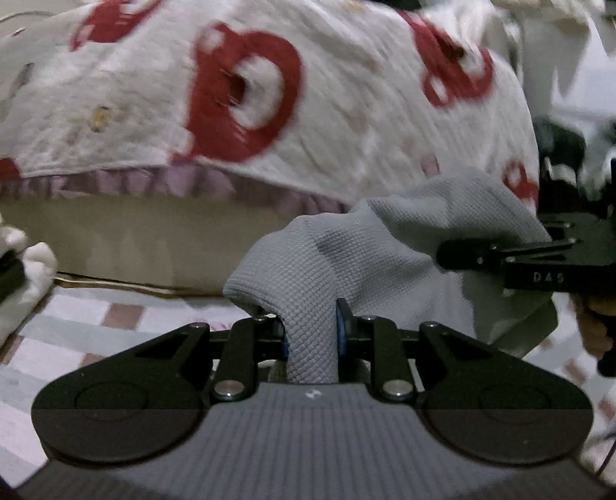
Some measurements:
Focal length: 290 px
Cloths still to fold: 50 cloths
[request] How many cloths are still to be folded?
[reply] 50 cloths
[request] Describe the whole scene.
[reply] Grey cloth is held up in the jaws of a black gripper, with another black device and part of a hand at the right. Behind it is what looks like a bed, with a white cover that has large red shapes and a purple ruffled edge. The pale surface below has stripes and brown squares.
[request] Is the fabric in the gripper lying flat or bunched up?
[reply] Bunched up and draped
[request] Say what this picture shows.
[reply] A black gripper holds up a piece of grey fabric in front of what looks like a bed with a red and white patterned cover.
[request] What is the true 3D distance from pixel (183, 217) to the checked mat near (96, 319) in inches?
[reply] Approximately 9.4 inches.
